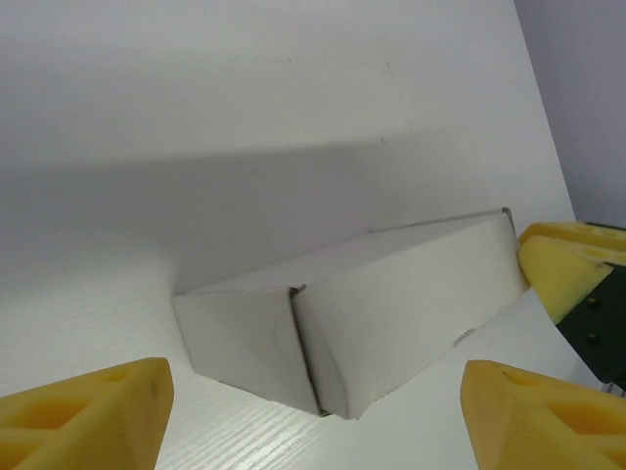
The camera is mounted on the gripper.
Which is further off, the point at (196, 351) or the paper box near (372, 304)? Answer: The point at (196, 351)
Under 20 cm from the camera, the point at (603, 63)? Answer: Nope
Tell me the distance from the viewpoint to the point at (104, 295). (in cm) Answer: About 17.0 cm
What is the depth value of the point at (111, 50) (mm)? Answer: About 190 mm
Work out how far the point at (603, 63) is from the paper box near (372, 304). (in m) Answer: About 0.603 m
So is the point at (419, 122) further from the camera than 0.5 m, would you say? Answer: Nope
